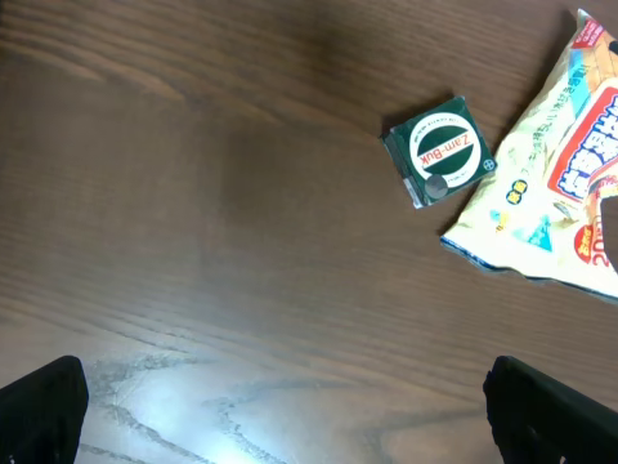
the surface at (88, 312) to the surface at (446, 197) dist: 28.1 cm
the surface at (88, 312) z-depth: 28.5 cm
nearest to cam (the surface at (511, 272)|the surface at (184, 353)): the surface at (184, 353)
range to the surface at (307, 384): 30.9 cm
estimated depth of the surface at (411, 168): 30.8 cm
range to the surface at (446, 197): 33.7 cm
